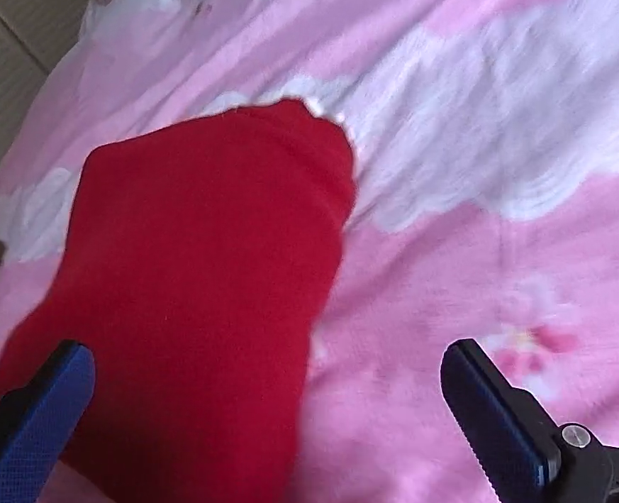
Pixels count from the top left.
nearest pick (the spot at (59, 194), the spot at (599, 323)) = The spot at (599, 323).
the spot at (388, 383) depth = 187 mm.
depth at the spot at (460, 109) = 220 mm.
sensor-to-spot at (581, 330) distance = 150 mm.
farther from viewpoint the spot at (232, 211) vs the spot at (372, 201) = The spot at (372, 201).
